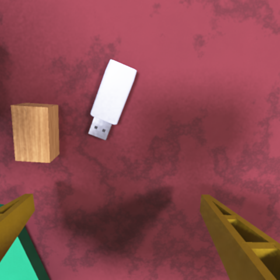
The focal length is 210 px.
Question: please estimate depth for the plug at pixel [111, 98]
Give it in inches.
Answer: 4.9 in

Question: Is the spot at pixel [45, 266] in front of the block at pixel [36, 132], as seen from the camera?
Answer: Nope

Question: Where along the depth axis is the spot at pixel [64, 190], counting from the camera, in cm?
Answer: 14.8 cm

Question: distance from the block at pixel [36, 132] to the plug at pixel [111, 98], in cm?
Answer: 4.8 cm

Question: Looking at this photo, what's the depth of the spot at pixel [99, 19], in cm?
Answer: 12.2 cm

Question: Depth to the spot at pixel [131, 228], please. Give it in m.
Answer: 0.158 m

